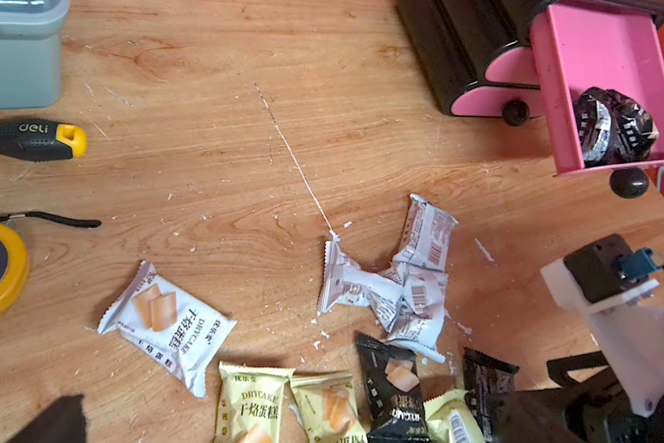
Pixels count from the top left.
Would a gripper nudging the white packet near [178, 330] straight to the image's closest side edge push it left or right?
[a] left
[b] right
a
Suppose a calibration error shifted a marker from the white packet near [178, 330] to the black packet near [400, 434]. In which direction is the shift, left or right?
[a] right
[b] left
a
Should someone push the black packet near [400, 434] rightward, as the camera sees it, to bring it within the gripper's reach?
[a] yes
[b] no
b
